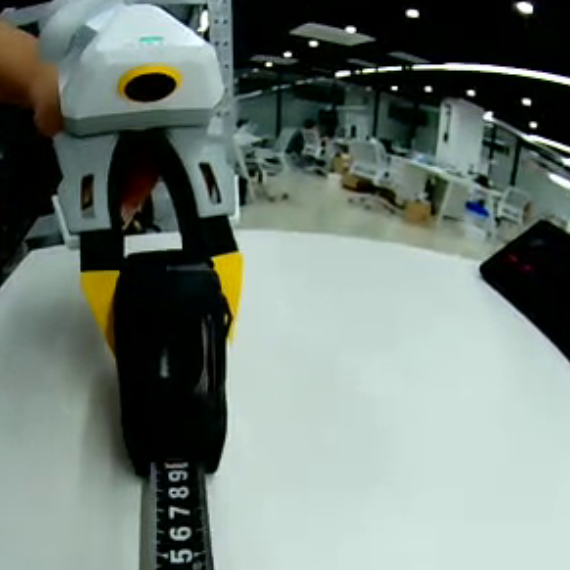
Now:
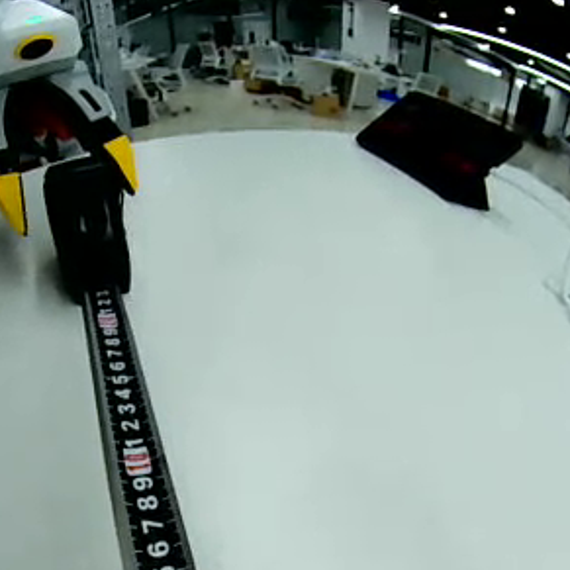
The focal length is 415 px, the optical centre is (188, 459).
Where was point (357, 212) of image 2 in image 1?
[494, 380]
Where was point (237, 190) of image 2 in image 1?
[360, 325]
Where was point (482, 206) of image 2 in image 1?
out of view
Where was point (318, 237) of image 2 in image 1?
[456, 419]
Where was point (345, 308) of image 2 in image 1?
[486, 547]
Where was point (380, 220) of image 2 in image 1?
[518, 395]
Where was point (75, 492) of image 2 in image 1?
out of view
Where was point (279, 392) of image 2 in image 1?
out of view
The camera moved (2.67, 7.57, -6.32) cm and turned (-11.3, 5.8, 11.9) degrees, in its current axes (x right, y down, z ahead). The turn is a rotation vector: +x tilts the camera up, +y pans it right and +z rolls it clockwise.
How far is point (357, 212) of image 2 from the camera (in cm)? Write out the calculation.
In image 1: (494, 380)
Lens distortion: too large to triangulate
Depth by eye ≈ 30.7 cm
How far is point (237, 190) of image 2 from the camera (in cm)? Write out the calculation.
In image 1: (360, 325)
Lens distortion: too large to triangulate
Depth by eye ≈ 33.0 cm
